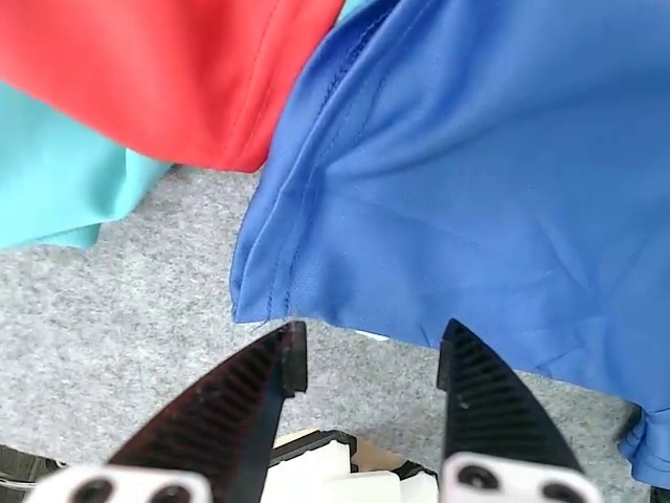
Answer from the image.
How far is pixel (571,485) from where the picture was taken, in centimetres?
Around 7.2 cm
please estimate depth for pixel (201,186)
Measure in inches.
Around 6.8 in
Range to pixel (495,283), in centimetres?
Around 19.1 cm
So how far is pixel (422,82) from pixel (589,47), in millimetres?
Around 52 mm
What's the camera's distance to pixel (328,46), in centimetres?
Around 13.4 cm
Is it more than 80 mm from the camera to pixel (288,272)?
Yes
